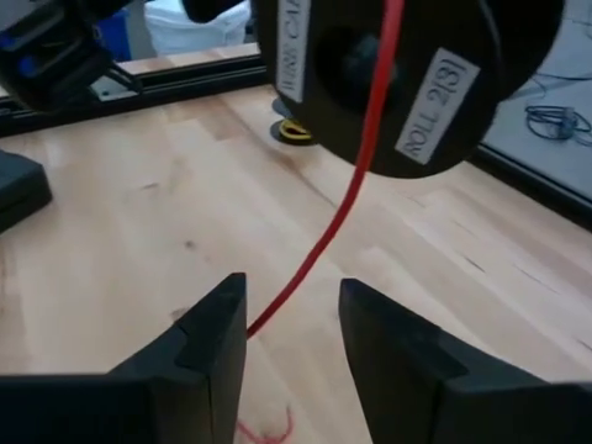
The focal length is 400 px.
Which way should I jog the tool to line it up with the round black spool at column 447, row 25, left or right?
right

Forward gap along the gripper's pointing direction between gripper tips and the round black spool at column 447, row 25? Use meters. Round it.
Around 0.01 m to go.

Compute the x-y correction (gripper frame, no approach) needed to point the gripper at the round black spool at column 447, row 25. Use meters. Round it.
It's 0.03 m right and 0.07 m up in the gripper's frame.

